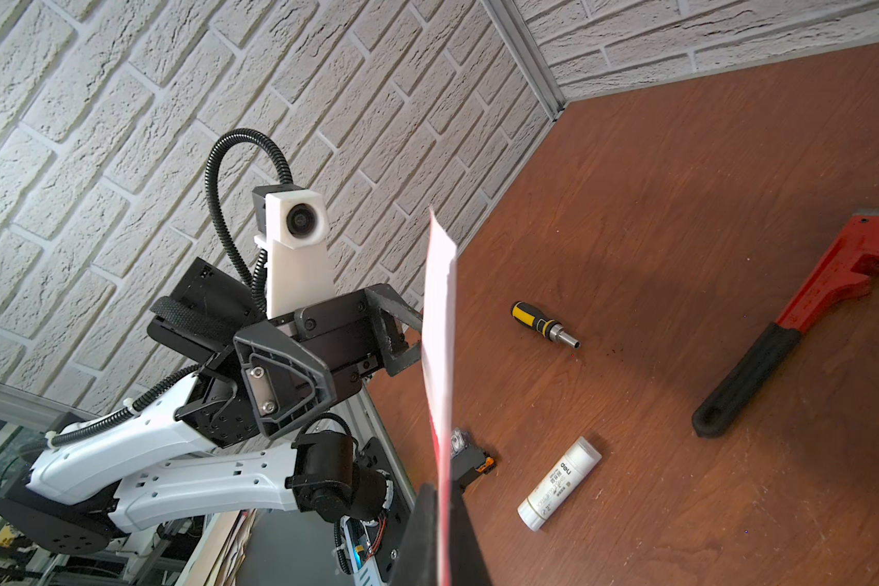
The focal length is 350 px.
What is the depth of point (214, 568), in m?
0.676
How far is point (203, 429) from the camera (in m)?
0.317
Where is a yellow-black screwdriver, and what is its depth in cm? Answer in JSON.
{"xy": [525, 313], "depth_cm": 48.3}
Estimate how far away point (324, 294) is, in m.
0.258
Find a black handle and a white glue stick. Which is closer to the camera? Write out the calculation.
Black handle: at (714, 416), depth: about 29.7 cm
White glue stick: at (577, 461), depth: about 34.0 cm
Comparison: 29.7 < 34.0
Closer to the camera: black handle
